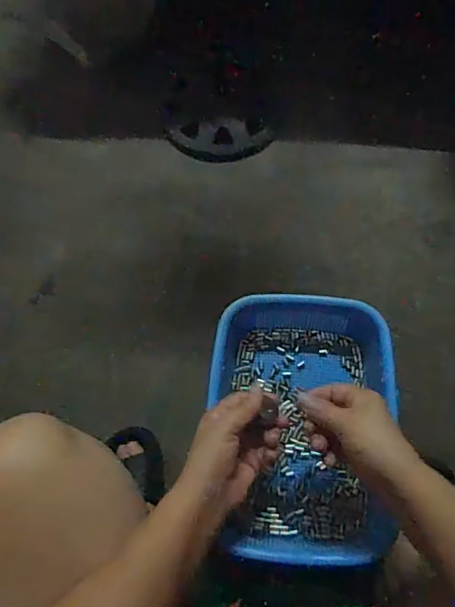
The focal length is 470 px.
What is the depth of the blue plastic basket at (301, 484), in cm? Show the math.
Endpoints: (302, 295), (302, 567)
True size ≈ 31.9 cm
Apparent size = 567 - 295 = 272 px
Depth = focal length · true size / apparent size = 470 · 31.9 / 272 = 55.1 cm
